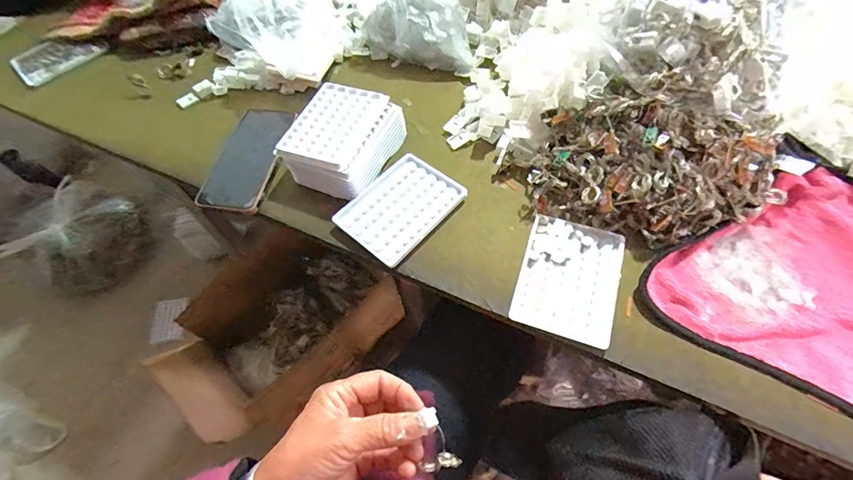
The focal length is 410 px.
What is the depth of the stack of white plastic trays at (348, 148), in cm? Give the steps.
Edges: (379, 92), (306, 187)
True span ≈ 14.3 cm
Span in the image = √((379 − 306)² + (187 − 92)²) = 120 px
Distance = focal length × true span / span in the image = 410 × 14.3 / 120 = 48.9 cm
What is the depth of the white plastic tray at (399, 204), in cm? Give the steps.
Edges: (359, 245), (437, 170)
True span ≈ 12.2 cm
Span in the image = √((437 − 359)² + (245 − 170)²) = 108 px
Distance = focal length × true span / span in the image = 410 × 12.2 / 108 = 46.3 cm
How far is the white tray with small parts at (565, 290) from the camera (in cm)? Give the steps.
Edges: (585, 225), (557, 335)
True span ≈ 11.5 cm
Span in the image = √((585 − 557)² + (335 − 225)²) = 114 px
Distance = focal length × true span / span in the image = 410 × 11.5 / 114 = 41.4 cm
